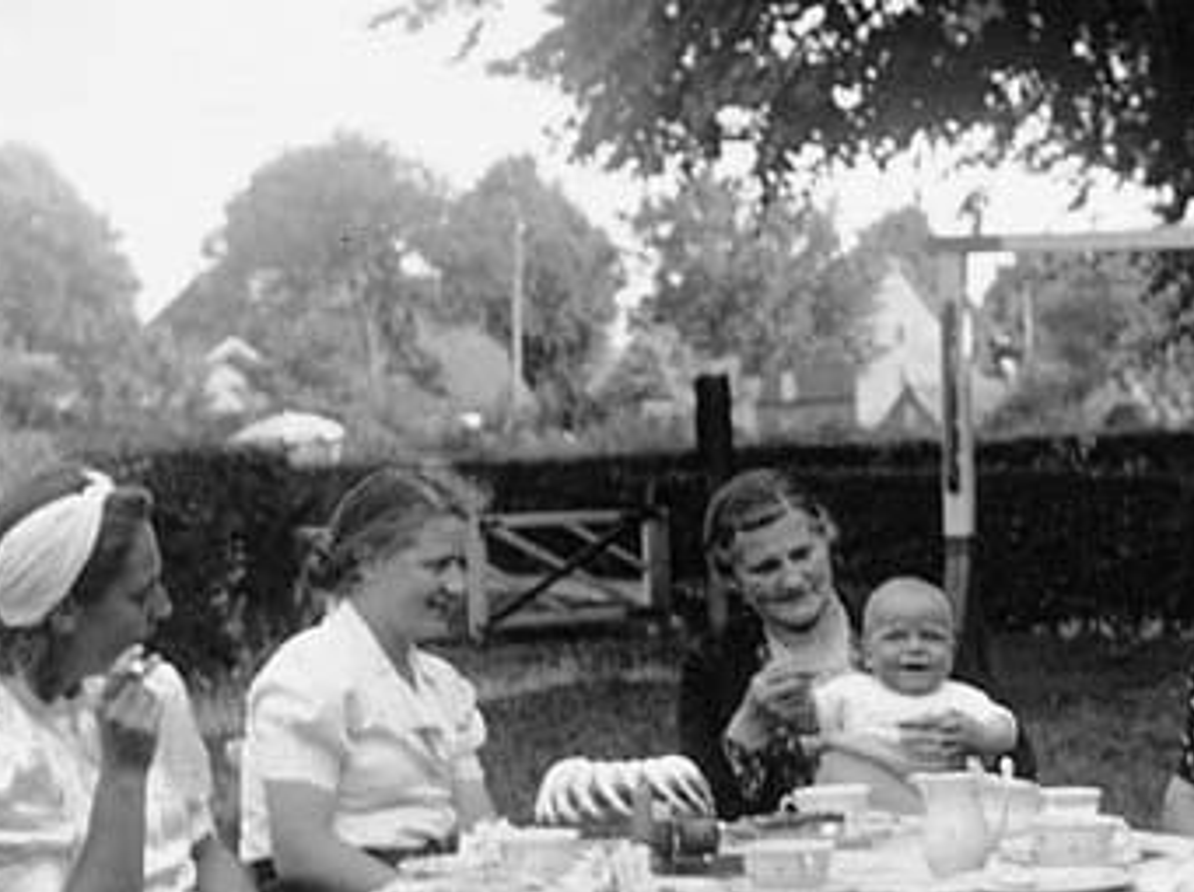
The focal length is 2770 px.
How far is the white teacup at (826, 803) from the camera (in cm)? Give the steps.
Endpoints: (782, 803), (868, 801)
Real size ≈ 14.1 cm
Apparent size = √((868 - 782)² + (803 - 801)²) = 86 px
Depth = focal length · real size / apparent size = 2770 · 14.1 / 86 = 454.2 cm
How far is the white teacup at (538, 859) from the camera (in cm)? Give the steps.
Endpoints: (502, 849), (583, 849)
Real size ≈ 11.5 cm
Apparent size = 583 - 502 = 81 px
Depth = focal length · real size / apparent size = 2770 · 11.5 / 81 = 393.3 cm
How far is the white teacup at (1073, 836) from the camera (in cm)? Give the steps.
Endpoints: (1031, 832), (1126, 831)
Real size ≈ 13.6 cm
Apparent size = √((1126 - 1031)² + (832 - 831)²) = 95 px
Depth = focal length · real size / apparent size = 2770 · 13.6 / 95 = 396.5 cm
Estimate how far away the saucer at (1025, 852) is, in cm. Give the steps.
Endpoints: (999, 848), (1143, 851)
Real size ≈ 21.3 cm
Apparent size = √((1143 - 999)² + (851 - 848)²) = 144 px
Depth = focal length · real size / apparent size = 2770 · 21.3 / 144 = 409.7 cm
